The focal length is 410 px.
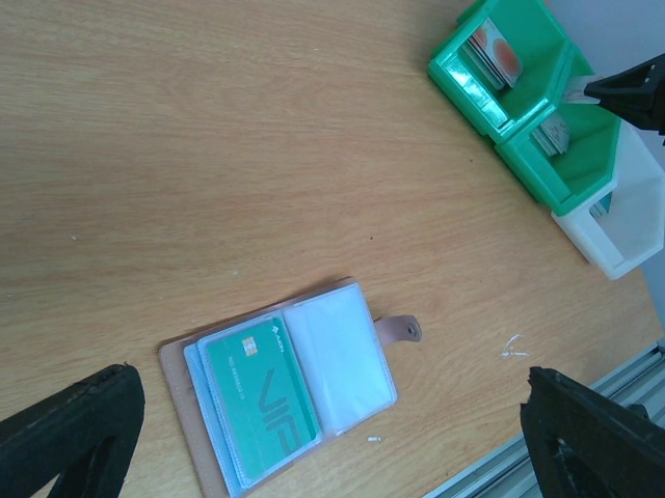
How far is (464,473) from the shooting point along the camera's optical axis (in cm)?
34.6

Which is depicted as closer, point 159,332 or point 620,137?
point 159,332

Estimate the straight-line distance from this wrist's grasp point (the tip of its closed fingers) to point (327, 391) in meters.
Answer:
0.198

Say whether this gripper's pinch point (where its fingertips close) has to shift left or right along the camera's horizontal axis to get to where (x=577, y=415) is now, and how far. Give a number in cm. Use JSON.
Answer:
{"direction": "right", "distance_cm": 4.4}

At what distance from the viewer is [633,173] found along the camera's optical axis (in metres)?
0.565

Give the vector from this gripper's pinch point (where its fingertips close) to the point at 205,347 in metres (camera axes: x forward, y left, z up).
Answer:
(0.154, 0.077, -0.028)

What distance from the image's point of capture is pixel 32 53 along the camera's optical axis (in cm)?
24.9

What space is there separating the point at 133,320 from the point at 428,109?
35.9cm

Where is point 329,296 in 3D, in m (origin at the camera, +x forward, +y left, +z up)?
(0.299, 0.000, -0.037)

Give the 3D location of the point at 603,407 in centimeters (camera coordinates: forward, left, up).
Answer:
(7.2, -4.9, -2.9)

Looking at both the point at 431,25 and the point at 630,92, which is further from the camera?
the point at 431,25

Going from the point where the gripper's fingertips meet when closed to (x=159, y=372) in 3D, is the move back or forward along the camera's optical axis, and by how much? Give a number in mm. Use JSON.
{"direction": "forward", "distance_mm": 147}

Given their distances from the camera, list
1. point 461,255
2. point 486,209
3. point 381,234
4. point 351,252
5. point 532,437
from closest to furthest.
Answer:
point 532,437 → point 351,252 → point 381,234 → point 461,255 → point 486,209

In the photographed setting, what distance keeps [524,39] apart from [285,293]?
463 mm

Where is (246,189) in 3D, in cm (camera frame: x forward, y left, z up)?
(30.3, 6.1, 4.2)

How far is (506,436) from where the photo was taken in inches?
15.05

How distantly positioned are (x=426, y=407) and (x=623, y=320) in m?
0.394

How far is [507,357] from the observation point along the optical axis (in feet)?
1.348

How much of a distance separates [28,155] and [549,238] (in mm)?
528

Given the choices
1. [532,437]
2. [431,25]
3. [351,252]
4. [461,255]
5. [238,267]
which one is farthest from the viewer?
[431,25]

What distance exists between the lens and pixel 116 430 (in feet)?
0.275

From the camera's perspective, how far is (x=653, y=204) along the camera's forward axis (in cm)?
53.2

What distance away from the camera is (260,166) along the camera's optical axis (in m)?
0.314

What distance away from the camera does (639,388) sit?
531mm

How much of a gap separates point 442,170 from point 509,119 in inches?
3.79

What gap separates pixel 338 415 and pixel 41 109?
273 mm

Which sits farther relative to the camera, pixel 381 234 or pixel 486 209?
pixel 486 209
